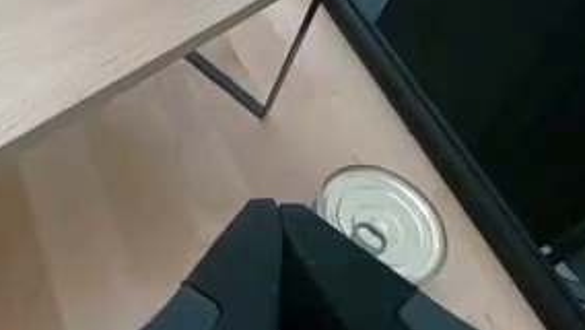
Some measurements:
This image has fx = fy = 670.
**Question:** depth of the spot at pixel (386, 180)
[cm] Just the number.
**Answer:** 44.0

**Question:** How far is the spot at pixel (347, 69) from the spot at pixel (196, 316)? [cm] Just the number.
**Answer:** 51.0

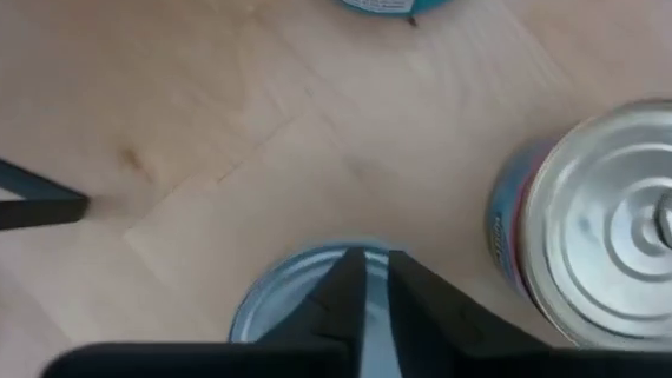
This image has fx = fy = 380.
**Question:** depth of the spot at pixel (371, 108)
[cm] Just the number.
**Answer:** 16.0

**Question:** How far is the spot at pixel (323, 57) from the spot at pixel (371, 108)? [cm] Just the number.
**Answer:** 2.9

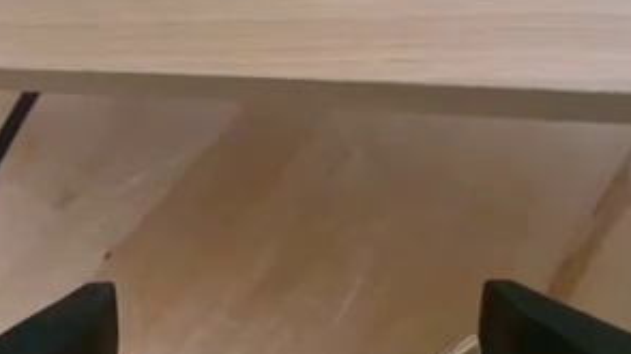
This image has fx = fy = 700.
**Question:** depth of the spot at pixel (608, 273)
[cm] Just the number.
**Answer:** 31.3

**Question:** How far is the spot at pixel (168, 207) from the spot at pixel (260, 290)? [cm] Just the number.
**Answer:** 7.5

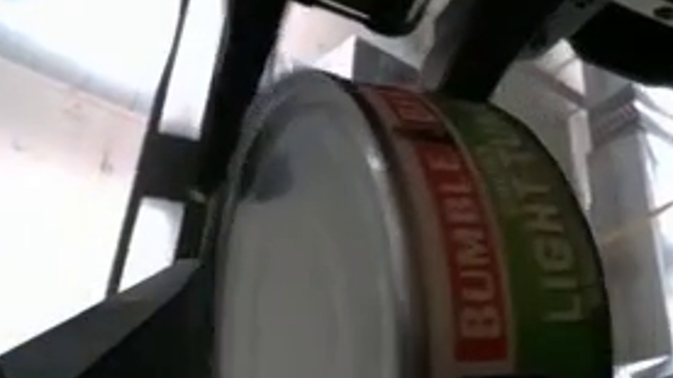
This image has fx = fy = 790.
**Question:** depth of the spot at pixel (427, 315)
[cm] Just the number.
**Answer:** 11.1

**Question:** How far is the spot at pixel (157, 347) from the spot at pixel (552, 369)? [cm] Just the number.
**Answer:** 5.8

